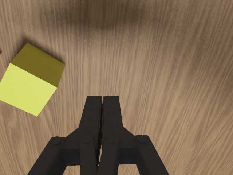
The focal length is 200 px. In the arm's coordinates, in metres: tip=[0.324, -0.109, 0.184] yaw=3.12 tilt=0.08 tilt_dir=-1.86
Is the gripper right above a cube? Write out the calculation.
Cube: pixel (31, 79)
Going straight down, the gripper lands at: (105, 48)
Offset right in the image ≈ -0.065 m
Offset up in the image ≈ -0.008 m
Image right, in the arm's axes = (cos(yaw), sin(yaw)) = (cos(3.12), sin(3.12)) = (-1.000, 0.022)
Image up, in the arm's axes = (-sin(yaw), cos(yaw)) = (-0.022, -1.000)
Move = offset right × image right + offset up × image up = -0.065 × (-1.000, 0.022) + (-0.008) × (-0.022, -1.000) = (0.065, 0.007) m
Target = tip + move = (0.324, -0.109) + (0.065, 0.007) = (0.389, -0.102) m
Length of the move = √(0.065² + 0.007²) = 0.065 m
Lined up (within 0.02 m)? 0.065 ≥ 0.02, so no
